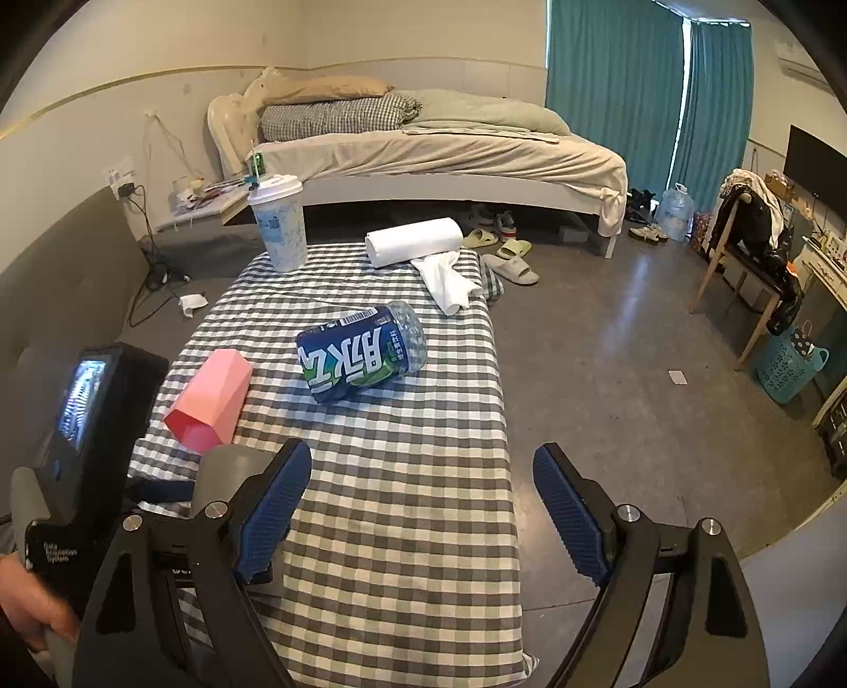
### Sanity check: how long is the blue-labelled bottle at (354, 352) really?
109 mm

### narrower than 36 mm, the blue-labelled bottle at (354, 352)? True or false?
false

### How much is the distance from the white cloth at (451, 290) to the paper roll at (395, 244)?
130 mm

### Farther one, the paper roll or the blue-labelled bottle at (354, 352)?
the paper roll

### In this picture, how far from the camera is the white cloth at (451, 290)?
387 mm

